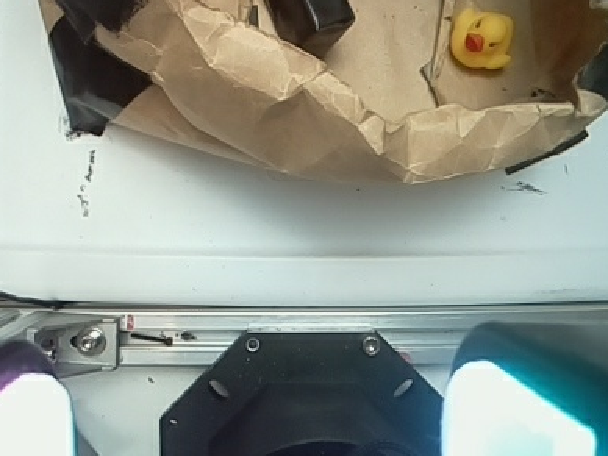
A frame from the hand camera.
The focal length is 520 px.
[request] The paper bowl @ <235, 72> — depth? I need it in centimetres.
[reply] About 17.6 centimetres
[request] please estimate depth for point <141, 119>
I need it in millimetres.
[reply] About 239 millimetres
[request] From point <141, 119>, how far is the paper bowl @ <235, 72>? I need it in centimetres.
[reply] About 8.3 centimetres
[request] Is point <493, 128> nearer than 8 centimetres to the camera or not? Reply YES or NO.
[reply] NO
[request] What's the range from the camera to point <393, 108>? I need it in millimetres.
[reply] About 289 millimetres
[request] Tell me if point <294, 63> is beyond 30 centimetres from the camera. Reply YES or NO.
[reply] NO
